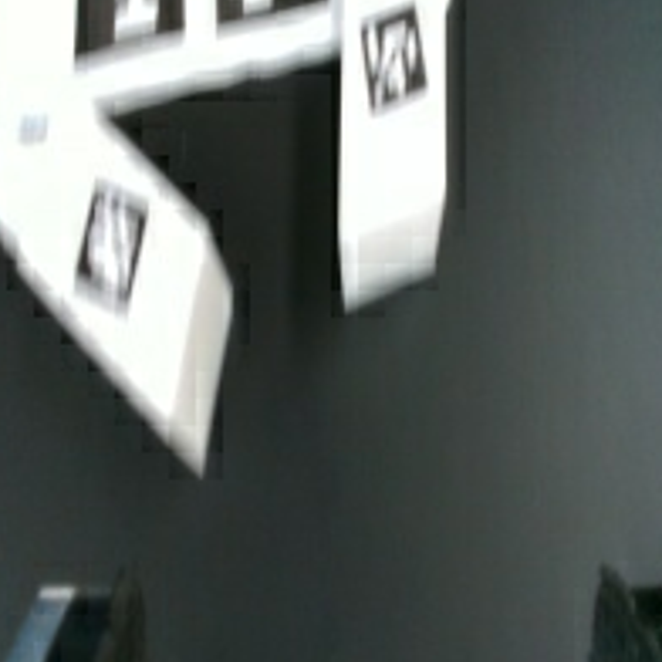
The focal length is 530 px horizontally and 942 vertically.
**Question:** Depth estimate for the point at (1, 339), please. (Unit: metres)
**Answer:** 0.209 metres.

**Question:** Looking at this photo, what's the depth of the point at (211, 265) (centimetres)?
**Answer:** 17.8 centimetres.

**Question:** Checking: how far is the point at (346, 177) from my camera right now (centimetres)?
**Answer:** 17.2 centimetres.

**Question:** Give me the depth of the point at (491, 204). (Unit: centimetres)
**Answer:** 20.3 centimetres.

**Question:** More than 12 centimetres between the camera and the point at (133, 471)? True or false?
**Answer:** True.

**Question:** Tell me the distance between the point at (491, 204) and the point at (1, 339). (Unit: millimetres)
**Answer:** 191 millimetres.

